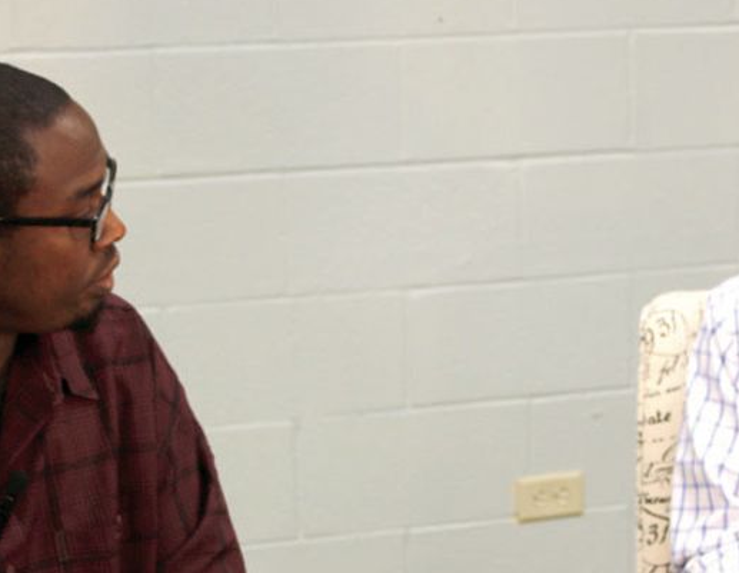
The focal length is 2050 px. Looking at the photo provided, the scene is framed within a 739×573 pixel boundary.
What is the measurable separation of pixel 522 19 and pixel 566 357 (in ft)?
1.98

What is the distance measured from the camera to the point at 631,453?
371cm

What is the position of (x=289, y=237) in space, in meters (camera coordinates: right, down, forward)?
(-0.13, -0.08, 3.46)

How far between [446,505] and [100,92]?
94 centimetres

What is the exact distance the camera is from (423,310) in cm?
356

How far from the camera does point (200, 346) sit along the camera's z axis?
11.3 ft

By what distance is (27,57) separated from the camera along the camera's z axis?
10.8 ft

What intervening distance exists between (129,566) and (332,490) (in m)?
1.33

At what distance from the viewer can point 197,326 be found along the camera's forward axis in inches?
135

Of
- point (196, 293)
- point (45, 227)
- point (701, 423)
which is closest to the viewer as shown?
point (45, 227)

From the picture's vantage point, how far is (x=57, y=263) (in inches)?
82.8

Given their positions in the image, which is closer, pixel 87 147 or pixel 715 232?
pixel 87 147

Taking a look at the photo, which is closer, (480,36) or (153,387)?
(153,387)

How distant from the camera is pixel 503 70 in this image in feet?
11.6

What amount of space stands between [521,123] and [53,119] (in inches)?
62.1

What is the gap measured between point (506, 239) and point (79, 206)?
156cm

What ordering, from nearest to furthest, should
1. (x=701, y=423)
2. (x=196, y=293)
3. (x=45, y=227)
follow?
1. (x=45, y=227)
2. (x=701, y=423)
3. (x=196, y=293)

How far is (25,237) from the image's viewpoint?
208cm

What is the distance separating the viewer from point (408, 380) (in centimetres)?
357

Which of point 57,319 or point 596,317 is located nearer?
point 57,319

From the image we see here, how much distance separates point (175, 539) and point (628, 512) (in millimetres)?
1621

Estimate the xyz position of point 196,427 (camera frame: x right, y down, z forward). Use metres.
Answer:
(-0.20, 0.16, 2.34)

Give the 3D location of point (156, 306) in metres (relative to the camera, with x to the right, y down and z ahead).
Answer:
(-0.35, 0.03, 3.41)
